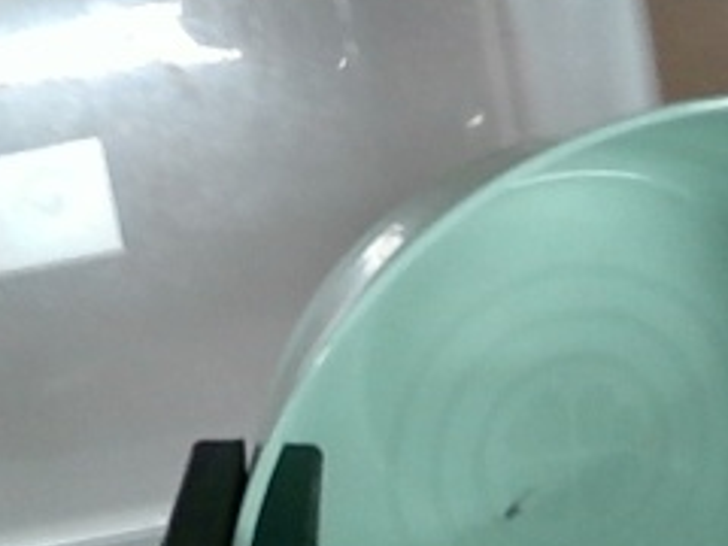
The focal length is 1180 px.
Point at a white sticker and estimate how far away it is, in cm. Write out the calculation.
Pixel: (43, 207)
Edges: (29, 152), (51, 265)
Size in the image = √((51 - 29)² + (265 - 152)²) = 115 px
Real size ≈ 3.6 cm
Depth = focal length · real size / size in the image = 1180 · 3.6 / 115 = 36.9 cm
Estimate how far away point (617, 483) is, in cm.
18.2
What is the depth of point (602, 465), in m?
0.182
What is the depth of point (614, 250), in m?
0.179
